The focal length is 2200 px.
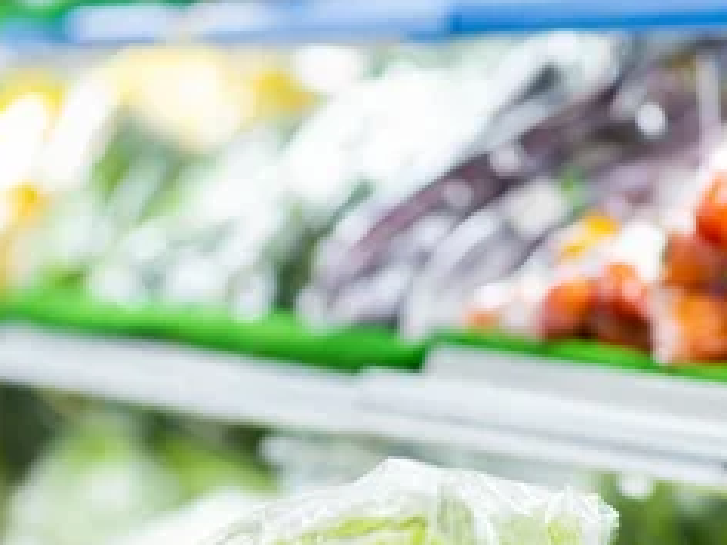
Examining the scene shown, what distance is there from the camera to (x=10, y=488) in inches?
182

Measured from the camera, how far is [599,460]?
2.64m

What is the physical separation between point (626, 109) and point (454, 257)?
14.9 inches

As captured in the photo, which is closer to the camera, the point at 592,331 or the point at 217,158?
the point at 592,331

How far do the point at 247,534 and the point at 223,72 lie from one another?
2.99m

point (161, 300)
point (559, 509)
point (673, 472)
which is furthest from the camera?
point (161, 300)

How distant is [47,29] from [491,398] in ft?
5.43

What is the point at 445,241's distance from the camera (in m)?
3.32

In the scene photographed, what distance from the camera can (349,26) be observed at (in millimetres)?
3341

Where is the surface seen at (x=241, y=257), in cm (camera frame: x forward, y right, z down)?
(379, -21, -3)

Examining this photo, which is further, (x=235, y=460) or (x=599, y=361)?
(x=235, y=460)

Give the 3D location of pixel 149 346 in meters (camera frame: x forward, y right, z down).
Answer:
(3.67, -0.36, 0.12)

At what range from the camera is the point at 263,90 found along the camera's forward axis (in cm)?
445

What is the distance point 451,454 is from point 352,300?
0.31 metres

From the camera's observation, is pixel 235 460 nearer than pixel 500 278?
No

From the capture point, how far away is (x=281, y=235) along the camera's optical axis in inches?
148

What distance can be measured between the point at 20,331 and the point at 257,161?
550mm

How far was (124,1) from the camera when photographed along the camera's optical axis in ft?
13.3

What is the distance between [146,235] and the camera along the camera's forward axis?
13.5 ft

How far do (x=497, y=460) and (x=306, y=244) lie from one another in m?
0.60

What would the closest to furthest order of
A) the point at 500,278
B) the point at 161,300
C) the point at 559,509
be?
the point at 559,509
the point at 500,278
the point at 161,300

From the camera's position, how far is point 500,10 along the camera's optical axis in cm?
302

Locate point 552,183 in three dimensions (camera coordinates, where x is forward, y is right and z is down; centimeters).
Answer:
(339, 28, -13)
